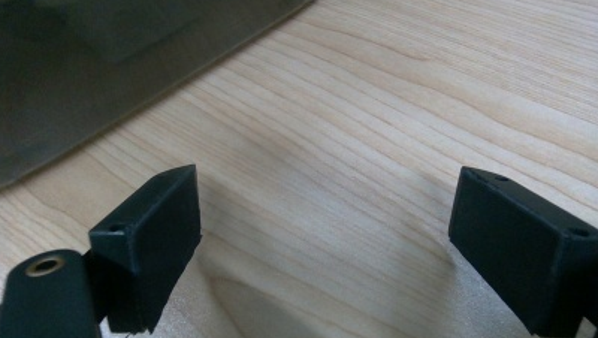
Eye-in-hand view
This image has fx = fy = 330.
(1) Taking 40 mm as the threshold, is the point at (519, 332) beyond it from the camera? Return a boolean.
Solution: True
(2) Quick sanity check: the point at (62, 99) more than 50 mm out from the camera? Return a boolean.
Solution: True
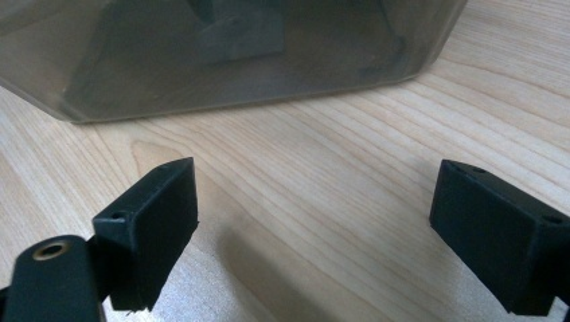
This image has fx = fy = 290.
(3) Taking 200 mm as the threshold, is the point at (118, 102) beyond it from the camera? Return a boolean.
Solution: False
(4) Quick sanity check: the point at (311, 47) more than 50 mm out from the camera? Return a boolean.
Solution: True
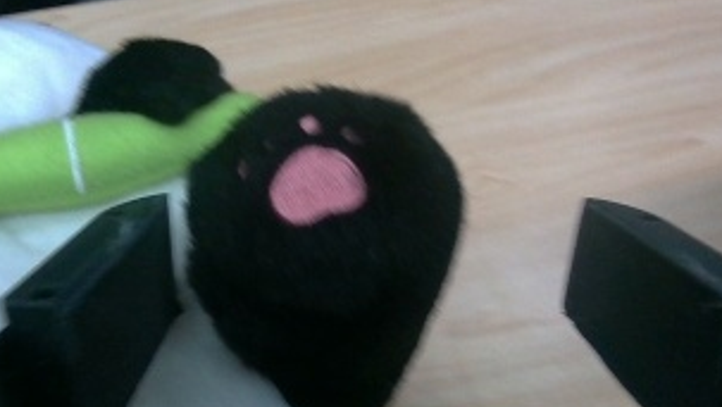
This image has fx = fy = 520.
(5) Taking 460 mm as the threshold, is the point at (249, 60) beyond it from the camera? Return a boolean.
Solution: False
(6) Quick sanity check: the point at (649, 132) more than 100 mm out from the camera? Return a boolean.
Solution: True
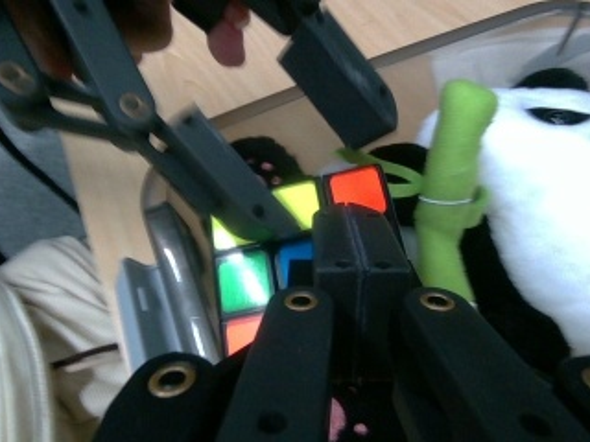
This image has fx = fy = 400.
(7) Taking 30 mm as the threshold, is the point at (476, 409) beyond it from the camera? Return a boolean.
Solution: True
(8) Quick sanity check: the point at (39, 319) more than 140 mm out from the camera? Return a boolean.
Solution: True
